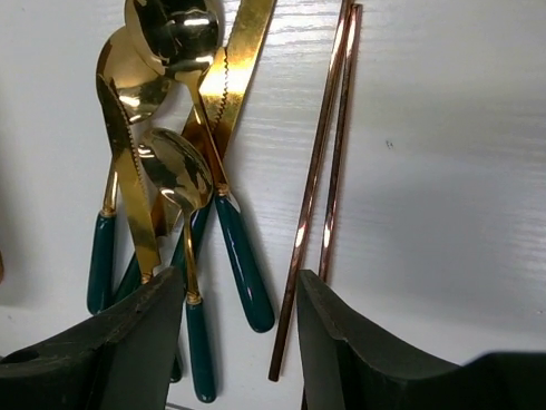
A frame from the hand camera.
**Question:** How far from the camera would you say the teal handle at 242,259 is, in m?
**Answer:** 0.226 metres

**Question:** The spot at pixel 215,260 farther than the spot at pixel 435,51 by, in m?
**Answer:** 0.070 metres

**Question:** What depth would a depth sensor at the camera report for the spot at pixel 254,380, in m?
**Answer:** 0.269 metres

